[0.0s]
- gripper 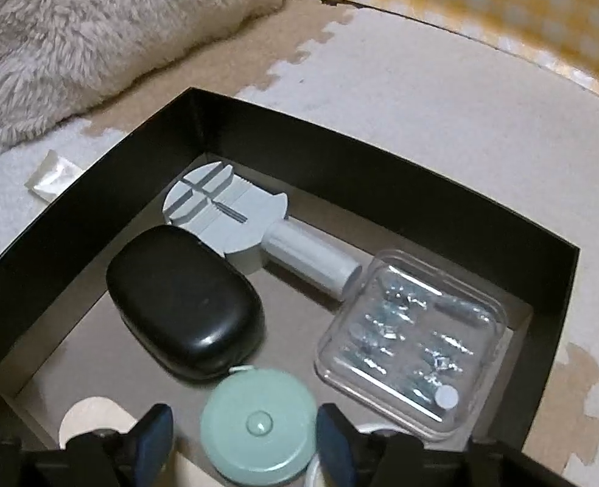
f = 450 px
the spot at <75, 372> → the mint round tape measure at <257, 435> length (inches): 3.8
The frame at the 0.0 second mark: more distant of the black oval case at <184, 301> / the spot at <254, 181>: spot at <254, 181>
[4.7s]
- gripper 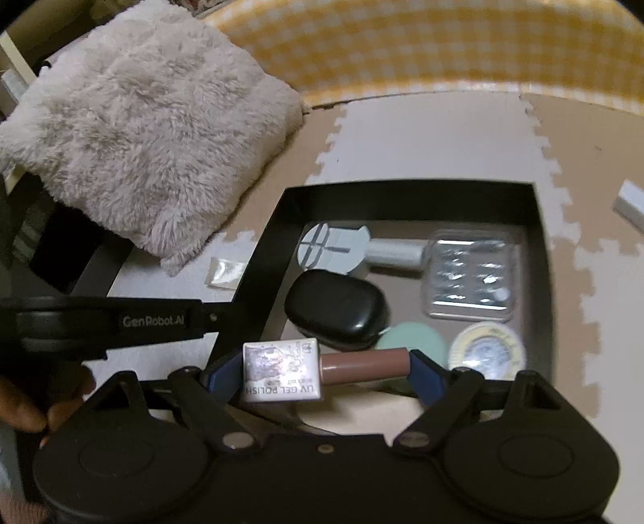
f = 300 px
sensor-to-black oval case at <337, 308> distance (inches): 8.2
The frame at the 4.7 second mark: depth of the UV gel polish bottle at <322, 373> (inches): 5.0
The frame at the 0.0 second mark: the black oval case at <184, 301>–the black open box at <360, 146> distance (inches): 3.9
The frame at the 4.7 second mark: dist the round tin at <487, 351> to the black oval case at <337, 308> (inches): 4.2
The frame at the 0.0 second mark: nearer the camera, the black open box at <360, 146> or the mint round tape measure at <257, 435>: mint round tape measure
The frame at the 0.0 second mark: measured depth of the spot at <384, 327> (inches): 8.0
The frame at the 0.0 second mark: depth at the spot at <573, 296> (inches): 8.7
